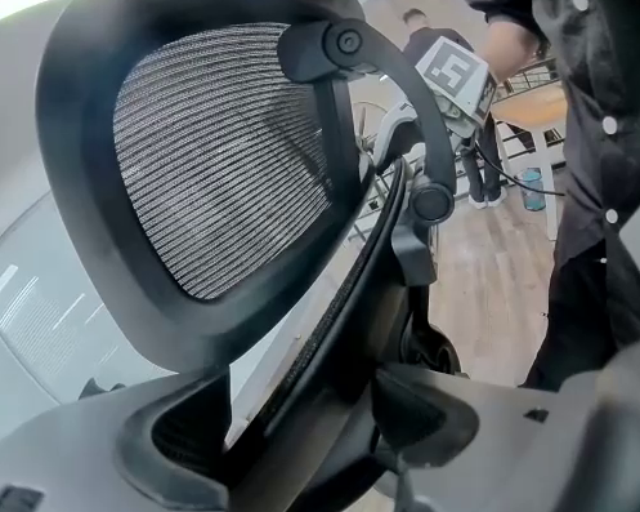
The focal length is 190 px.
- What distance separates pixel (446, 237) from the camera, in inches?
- Approximately 58.8 in
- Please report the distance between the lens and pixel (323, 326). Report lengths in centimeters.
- Approximately 9.7 cm
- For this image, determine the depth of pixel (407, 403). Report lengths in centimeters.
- Approximately 6.9 cm
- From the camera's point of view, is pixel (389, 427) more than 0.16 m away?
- No
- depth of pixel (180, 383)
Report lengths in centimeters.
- Approximately 6.3 cm
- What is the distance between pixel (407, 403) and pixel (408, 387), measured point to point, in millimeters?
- Approximately 8 mm
